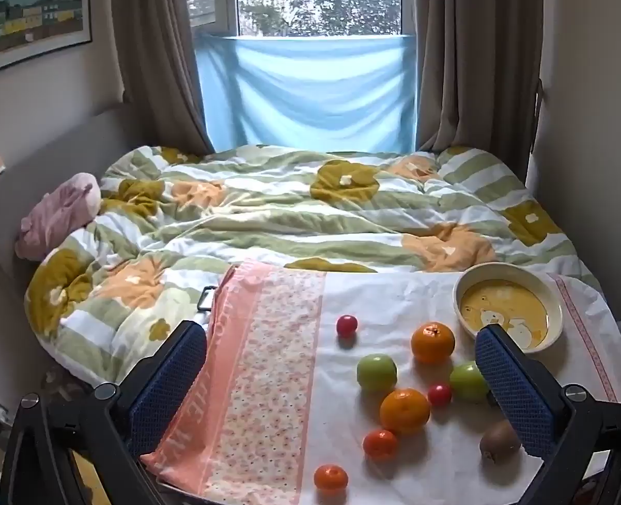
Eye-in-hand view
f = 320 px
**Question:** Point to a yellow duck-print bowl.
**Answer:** (508, 314)

